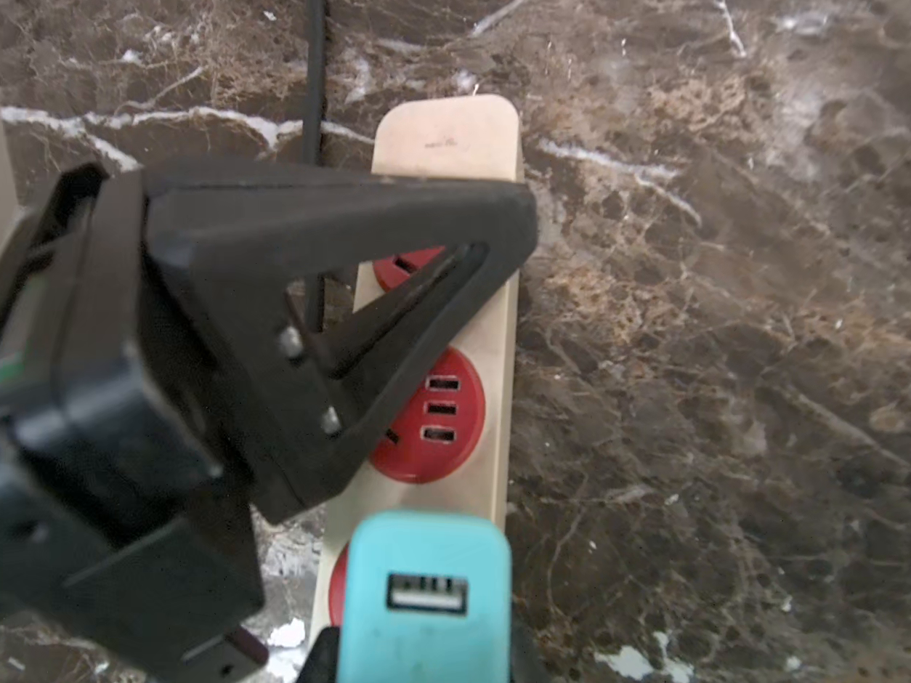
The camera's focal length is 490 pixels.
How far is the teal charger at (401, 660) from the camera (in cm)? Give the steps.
True span ≈ 2.5 cm
Edges: (339, 659), (508, 664)
Apparent span = √((508 − 339)² + (664 − 659)²) = 169 px
Distance from the camera = focal length × true span / apparent span = 490 × 2.5 / 169 = 7.2 cm
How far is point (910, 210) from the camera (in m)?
0.148
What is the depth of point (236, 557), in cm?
7.5
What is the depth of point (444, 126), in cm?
15.0
